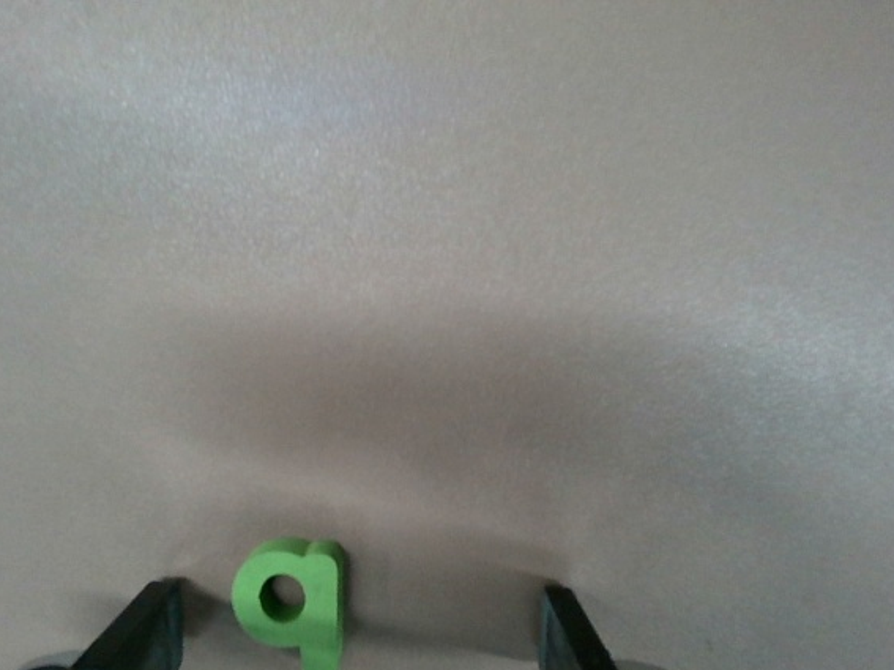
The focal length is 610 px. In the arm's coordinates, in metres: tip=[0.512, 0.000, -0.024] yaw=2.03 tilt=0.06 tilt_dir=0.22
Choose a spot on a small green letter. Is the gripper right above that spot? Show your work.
Small green letter: at (311, 626)
Where the gripper would land: (360, 616)
Gap right in the picture: about -0.009 m
Gap up in the picture: about 0.010 m
Picture right, in the arm's axes = (cos(yaw), sin(yaw)) = (cos(2.03), sin(2.03)) = (-0.443, 0.896)
Picture up, in the arm's axes = (-sin(yaw), cos(yaw)) = (-0.896, -0.443)
Move = gap right * picture right + gap up * picture up = -0.009 * (-0.443, 0.896) + 0.010 * (-0.896, -0.443) = (-0.005, -0.012) m
New position = tip + move = (0.512, 0.000) + (-0.005, -0.012) = (0.507, -0.012) m
Length of the move = sqrt((-0.005)^2 + (-0.012)^2) = 0.013 m
Lined up (within 0.02 m)? 0.013 < 0.02, so yes
